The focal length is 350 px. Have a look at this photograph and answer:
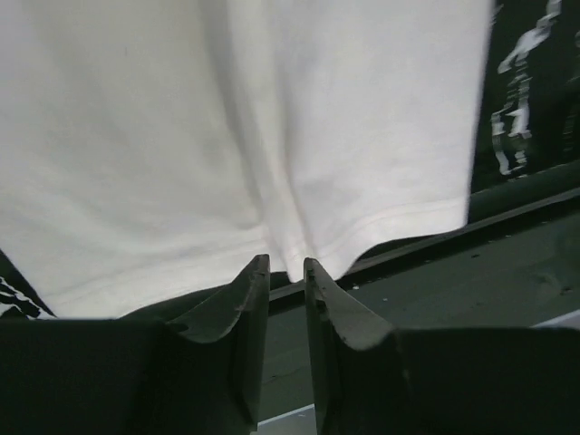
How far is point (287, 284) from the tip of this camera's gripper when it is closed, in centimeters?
8.1

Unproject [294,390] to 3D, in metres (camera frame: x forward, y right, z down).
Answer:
(0.284, 0.002, 0.137)

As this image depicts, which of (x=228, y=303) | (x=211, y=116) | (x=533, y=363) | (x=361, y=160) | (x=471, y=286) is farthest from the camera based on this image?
(x=471, y=286)

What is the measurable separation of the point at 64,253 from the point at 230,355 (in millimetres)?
156

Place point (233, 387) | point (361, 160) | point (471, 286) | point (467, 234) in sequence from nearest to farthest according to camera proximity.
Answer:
point (233, 387)
point (361, 160)
point (467, 234)
point (471, 286)

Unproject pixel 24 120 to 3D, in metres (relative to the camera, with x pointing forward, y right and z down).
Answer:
(0.140, -0.107, -0.040)

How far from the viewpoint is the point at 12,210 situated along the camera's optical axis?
159 millimetres

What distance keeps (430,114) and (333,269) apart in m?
0.103

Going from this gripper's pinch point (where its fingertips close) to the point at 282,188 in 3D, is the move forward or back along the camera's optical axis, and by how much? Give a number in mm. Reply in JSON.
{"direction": "forward", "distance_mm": 31}

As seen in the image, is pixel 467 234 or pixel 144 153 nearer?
pixel 144 153

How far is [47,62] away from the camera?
0.131 m

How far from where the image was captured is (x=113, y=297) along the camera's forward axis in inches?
7.76

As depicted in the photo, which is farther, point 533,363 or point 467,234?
point 467,234

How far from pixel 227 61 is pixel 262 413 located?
0.271 metres

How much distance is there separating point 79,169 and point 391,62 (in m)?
0.147

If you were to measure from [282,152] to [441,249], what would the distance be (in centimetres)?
13.8

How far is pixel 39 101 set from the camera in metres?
0.138

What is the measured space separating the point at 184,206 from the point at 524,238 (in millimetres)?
232

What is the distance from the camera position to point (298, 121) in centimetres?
16.1

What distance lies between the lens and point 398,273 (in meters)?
0.242

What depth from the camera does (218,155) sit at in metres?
0.166

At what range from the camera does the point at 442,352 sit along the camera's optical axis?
0.032 m

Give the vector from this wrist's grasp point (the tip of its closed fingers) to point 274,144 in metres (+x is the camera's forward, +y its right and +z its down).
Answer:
(0.017, -0.006, -0.055)

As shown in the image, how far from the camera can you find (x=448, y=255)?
24.4 cm

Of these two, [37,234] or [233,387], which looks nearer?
[233,387]

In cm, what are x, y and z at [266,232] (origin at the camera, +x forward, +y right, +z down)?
(19.6, -1.4, 0.6)

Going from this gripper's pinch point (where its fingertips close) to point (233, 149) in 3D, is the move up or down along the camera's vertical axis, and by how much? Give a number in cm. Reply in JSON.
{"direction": "up", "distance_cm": 5.3}
